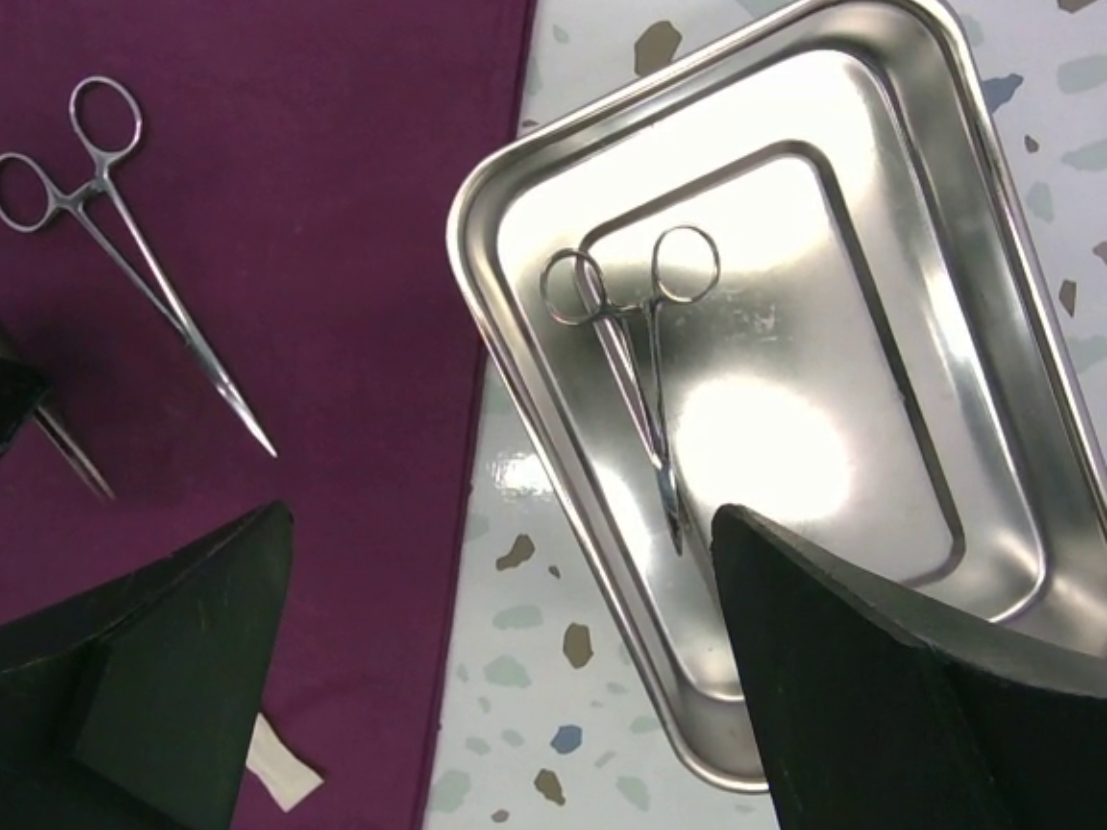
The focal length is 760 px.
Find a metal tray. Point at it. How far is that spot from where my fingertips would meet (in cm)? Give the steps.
Where the fingertips would meet: pixel (500, 523), depth ≈ 14.9 cm
Metal tray: pixel (873, 392), depth ≈ 27.2 cm
Ahead = object depth − fingertip depth = 27.2 − 14.9 = 12.3 cm
Right of the fingertips ≈ 13.3 cm
Down from the fingertips ≈ -3.2 cm
Straight-line distance = √(ahead² + right² + down²) = √(12.3² + 13.3² + (-3.2)²) = 18.4 cm
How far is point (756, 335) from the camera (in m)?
0.272
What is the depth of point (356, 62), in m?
0.268
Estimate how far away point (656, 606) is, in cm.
30.5
